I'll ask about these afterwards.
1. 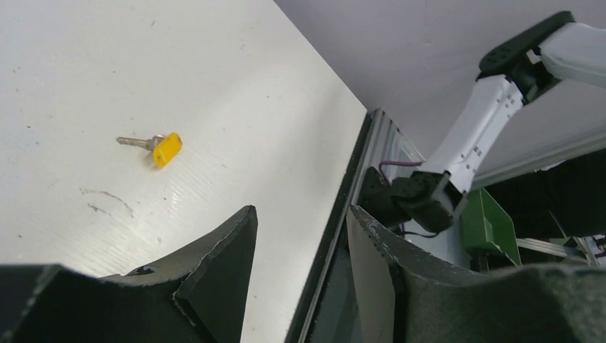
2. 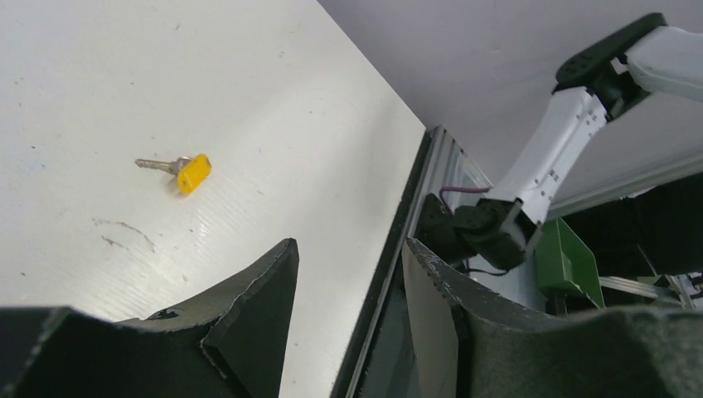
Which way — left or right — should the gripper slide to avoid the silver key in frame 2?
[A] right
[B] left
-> [A]
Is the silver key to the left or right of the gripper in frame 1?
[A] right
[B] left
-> [B]
